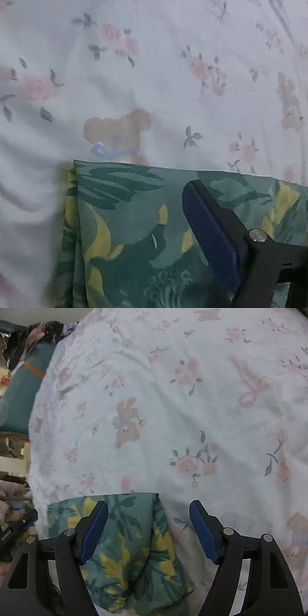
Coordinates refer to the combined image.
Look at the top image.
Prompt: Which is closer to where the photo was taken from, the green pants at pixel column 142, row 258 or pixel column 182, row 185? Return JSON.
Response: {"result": "green pants at pixel column 142, row 258"}

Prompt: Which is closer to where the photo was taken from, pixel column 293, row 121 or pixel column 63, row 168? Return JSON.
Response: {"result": "pixel column 63, row 168"}

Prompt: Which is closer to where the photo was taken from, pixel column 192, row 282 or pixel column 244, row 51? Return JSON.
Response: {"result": "pixel column 192, row 282"}

